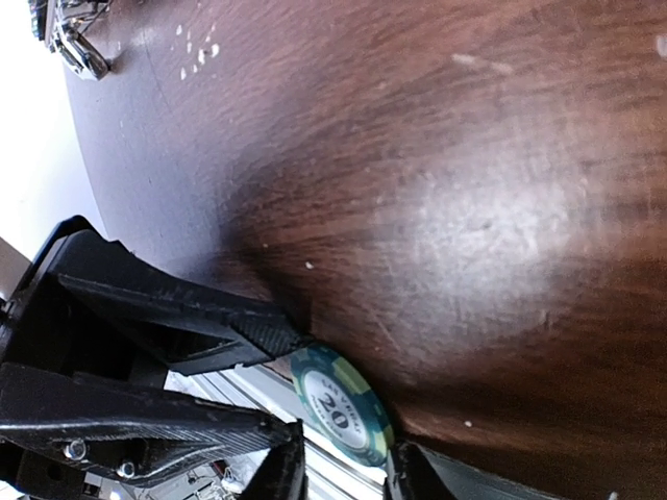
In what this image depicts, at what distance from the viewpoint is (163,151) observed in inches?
4.86

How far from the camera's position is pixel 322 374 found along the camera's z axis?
0.084 m

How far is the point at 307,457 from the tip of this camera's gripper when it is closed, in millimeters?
67

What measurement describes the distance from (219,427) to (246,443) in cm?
1.1

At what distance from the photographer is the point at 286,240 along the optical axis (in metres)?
0.079

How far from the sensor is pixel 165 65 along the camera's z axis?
0.095 m

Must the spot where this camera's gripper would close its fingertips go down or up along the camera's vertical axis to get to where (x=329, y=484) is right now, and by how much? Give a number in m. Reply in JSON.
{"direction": "down", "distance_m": 0.054}

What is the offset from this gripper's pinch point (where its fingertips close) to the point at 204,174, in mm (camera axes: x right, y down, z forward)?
(-42, -77, 7)

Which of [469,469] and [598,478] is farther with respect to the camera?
[469,469]

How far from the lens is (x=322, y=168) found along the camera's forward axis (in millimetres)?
61

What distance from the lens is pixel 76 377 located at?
64 mm

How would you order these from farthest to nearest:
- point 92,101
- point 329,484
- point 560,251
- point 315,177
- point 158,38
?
point 92,101 → point 329,484 → point 158,38 → point 315,177 → point 560,251

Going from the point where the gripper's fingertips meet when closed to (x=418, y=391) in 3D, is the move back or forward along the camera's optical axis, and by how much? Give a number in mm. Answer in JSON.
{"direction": "back", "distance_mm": 27}

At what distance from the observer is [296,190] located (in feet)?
0.226

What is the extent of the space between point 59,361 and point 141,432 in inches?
1.85

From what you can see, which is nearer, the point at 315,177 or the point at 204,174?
the point at 315,177

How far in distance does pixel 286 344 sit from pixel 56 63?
2.480ft

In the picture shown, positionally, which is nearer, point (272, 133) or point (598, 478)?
point (598, 478)

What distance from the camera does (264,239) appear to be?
0.285ft

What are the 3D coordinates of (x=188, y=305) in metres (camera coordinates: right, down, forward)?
(-0.037, 0.014, 0.081)

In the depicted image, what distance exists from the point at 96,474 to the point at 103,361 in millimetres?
41

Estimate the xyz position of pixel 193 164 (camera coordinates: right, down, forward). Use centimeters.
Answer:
(-4.6, -2.7, 10.4)

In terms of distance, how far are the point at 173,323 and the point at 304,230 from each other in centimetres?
4.7

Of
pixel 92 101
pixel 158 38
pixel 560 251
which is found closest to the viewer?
pixel 560 251

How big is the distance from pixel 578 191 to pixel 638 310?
0.016 metres

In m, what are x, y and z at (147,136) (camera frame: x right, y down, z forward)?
(-0.084, -0.049, 0.134)

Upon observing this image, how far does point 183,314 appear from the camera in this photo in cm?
8.1
